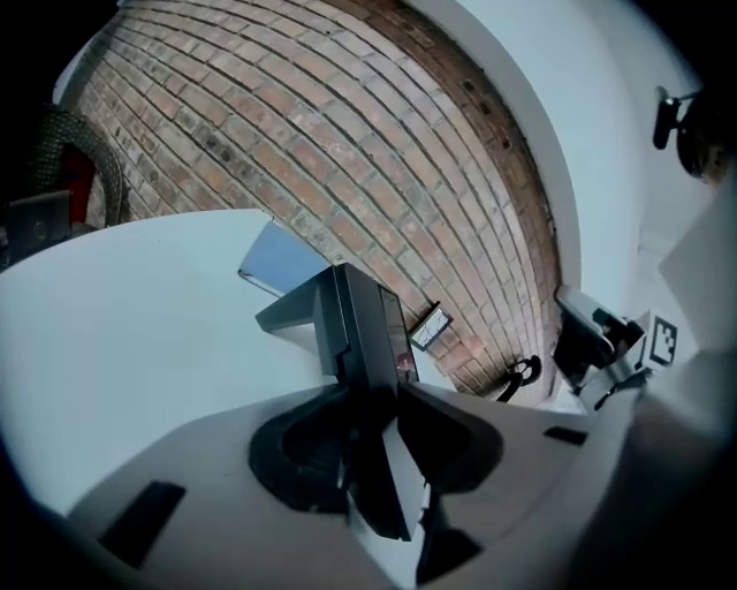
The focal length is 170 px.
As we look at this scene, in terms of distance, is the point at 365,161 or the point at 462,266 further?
the point at 462,266

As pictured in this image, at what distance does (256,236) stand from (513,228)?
2.237ft

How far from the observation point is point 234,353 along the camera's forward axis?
4.16 inches

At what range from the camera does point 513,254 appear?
48.6 cm

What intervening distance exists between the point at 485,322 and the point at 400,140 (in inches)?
25.88

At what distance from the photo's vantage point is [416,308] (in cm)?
51.3

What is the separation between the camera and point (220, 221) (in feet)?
0.61

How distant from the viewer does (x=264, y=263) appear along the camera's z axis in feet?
0.67

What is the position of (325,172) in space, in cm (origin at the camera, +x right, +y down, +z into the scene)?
(-9.8, -26.8, 32.3)

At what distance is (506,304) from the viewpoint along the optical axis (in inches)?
22.86

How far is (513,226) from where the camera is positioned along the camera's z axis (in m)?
0.44

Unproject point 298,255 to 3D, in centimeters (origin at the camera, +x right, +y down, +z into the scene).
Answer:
(-13.1, -7.4, 29.9)

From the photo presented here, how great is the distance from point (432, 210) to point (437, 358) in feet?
1.73

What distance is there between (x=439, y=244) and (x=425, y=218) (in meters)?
0.08

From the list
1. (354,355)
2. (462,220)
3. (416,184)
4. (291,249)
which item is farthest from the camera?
(462,220)

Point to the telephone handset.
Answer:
[372,444]

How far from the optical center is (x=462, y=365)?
53.2 centimetres

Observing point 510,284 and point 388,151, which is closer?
point 388,151
